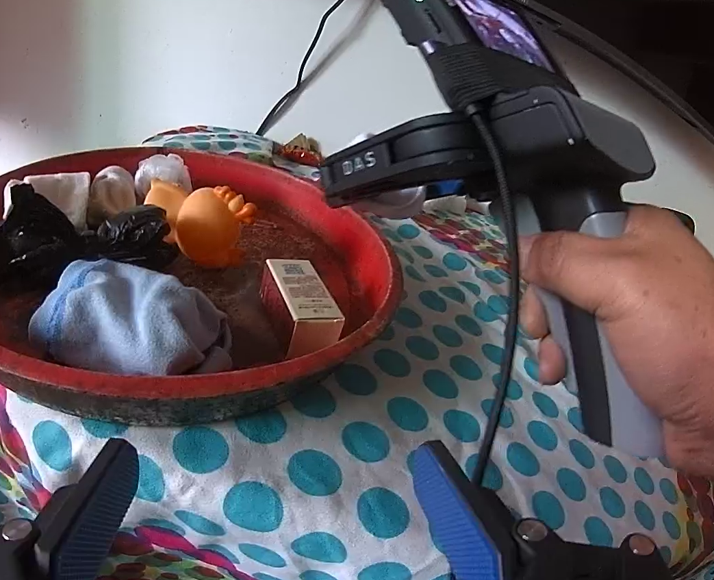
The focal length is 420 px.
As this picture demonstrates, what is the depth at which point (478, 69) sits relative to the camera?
14.1 cm

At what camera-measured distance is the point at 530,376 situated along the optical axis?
295 mm

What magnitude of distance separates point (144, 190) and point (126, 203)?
3.9 cm

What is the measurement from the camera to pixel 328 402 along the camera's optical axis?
0.698 ft

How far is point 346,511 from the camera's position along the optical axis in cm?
16.1

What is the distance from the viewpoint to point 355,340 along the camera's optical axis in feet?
0.65

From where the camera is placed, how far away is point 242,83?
54.5cm

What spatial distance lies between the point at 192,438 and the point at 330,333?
92mm

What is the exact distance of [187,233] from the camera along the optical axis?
261 millimetres

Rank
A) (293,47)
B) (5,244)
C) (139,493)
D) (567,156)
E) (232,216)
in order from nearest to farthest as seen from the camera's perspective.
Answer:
(567,156), (139,493), (5,244), (232,216), (293,47)

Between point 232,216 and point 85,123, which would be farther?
point 85,123

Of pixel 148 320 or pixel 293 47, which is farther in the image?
pixel 293 47

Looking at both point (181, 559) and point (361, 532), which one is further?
point (181, 559)

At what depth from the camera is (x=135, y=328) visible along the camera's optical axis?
0.16 m

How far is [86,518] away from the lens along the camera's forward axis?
0.219 ft

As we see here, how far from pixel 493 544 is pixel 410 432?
14.2 cm

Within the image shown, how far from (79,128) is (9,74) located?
204 millimetres

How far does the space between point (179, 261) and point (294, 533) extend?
7.96 inches

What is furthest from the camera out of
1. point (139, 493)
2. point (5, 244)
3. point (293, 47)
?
point (293, 47)

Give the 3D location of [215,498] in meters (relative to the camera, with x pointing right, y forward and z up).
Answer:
(-0.055, 0.150, -0.085)

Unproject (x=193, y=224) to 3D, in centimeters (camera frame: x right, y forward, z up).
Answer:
(-10.6, 25.9, 4.5)

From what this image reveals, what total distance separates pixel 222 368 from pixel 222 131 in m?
0.45

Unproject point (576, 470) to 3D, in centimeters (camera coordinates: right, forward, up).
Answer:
(14.6, 22.5, -10.8)
